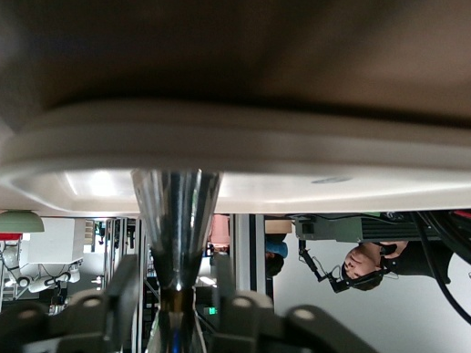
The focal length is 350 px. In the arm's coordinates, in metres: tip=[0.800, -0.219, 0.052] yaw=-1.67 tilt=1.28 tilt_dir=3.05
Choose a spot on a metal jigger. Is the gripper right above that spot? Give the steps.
Metal jigger: pixel (177, 201)
Spot straight below the gripper: (174, 196)
Offset right in the image ≈ 0.004 m
Offset up in the image ≈ 0.058 m
Image right, in the arm's axes = (cos(yaw), sin(yaw)) = (cos(-1.67), sin(-1.67)) = (-0.099, -0.995)
Image up, in the arm's axes = (-sin(yaw), cos(yaw)) = (0.995, -0.099)
Move = offset right × image right + offset up × image up = 0.004 × (-0.099, -0.995) + 0.058 × (0.995, -0.099) = (0.057, -0.010) m
Goal = tip + move = (0.800, -0.219) + (0.057, -0.010) = (0.857, -0.229) m
Length of the move = √(0.057² + (-0.010)²) = 0.058 m
Lined up (within 0.02 m)? 0.058 ≥ 0.02, so no
